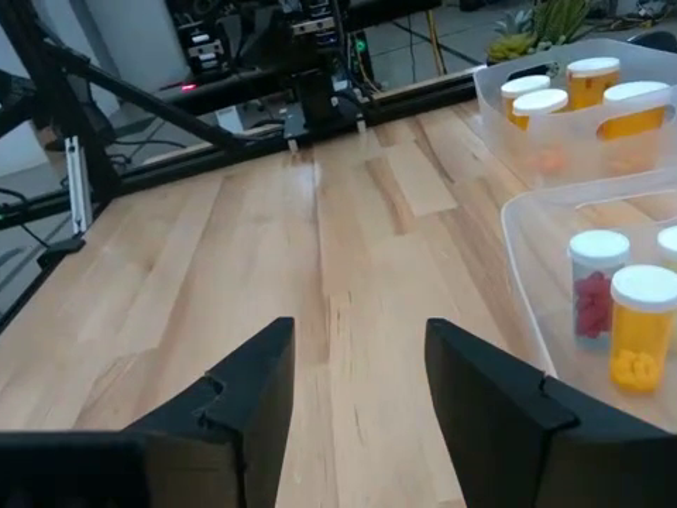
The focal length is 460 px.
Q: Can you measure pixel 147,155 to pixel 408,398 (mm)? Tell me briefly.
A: The distance of pixel 147,155 from pixel 408,398 is about 699 millimetres.
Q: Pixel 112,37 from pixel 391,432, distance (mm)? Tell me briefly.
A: In the real scene, pixel 112,37 and pixel 391,432 are separated by 4721 millimetres, point to point.
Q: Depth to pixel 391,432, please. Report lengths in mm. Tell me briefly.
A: The z-distance from the camera to pixel 391,432 is 251 millimetres.
